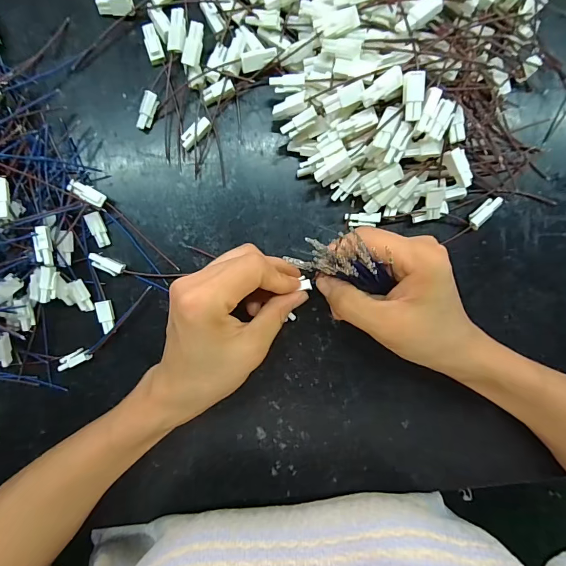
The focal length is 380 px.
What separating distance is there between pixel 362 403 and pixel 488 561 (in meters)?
0.119

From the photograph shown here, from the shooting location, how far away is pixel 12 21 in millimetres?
267

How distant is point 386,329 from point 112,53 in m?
0.270

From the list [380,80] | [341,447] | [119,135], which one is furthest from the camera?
[341,447]

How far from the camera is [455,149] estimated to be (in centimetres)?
24.6

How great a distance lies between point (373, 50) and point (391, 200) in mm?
92

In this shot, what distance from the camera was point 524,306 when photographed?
0.306 meters

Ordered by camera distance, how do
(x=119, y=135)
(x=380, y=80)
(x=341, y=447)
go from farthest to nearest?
(x=341, y=447) → (x=119, y=135) → (x=380, y=80)

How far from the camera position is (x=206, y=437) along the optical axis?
0.963ft

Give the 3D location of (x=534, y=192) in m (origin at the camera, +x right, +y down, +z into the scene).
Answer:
(0.187, -0.067, 0.301)

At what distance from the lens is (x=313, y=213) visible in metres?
0.288

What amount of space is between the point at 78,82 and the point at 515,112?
1.045 feet

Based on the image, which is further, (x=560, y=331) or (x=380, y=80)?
(x=560, y=331)

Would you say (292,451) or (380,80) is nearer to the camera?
(380,80)

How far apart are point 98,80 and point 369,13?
188 millimetres

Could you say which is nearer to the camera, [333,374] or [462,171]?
[462,171]

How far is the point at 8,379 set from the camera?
0.274 m

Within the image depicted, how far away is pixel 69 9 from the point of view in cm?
26.9

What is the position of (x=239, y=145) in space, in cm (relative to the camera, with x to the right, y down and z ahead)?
(-3.3, -10.0, 28.1)

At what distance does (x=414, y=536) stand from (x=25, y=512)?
0.826 ft

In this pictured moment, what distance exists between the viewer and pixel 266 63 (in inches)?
10.39

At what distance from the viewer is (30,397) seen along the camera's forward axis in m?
0.280

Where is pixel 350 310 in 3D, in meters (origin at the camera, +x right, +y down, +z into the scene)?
(0.041, 0.018, 0.235)
